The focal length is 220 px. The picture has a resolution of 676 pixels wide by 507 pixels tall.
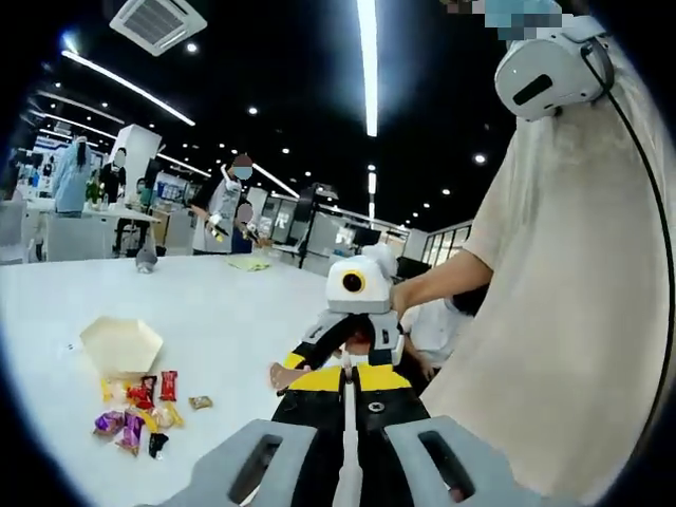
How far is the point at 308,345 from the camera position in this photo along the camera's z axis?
223mm

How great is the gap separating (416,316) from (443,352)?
24.7 centimetres

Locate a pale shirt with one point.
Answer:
[571, 306]

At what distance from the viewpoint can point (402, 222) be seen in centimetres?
569.3

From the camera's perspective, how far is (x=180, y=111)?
2.441 meters

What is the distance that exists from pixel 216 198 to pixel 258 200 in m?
4.434

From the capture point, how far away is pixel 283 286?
123.7 centimetres

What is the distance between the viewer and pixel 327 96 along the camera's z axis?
2373 mm

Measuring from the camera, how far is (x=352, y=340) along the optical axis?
0.908 feet

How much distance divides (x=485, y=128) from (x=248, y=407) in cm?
312.5

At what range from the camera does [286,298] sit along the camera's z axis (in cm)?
106.1

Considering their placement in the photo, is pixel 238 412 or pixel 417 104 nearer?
pixel 238 412

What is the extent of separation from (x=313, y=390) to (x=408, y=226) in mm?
6072

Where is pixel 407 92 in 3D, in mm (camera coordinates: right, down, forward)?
(708, -1893, 1914)

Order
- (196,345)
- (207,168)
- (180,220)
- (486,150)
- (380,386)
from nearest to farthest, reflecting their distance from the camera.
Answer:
1. (380,386)
2. (196,345)
3. (486,150)
4. (180,220)
5. (207,168)

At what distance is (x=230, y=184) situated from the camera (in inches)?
55.19

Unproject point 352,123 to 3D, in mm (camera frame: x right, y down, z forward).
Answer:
(123, -2062, 2890)

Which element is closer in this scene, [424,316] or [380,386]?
[380,386]
